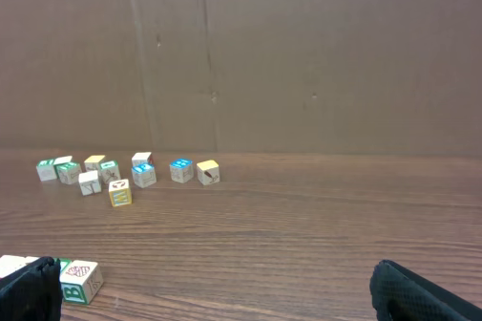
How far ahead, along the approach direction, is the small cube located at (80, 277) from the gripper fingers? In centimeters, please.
16.4 cm

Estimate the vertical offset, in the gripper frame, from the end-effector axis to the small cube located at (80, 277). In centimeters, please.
16.7 cm down

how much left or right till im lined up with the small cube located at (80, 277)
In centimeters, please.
14.7 cm left

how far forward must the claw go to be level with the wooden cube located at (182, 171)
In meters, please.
0.404 m

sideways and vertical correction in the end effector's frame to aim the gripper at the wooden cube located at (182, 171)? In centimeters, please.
7.3 cm left, then 16.5 cm down

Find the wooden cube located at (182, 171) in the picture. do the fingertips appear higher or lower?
lower

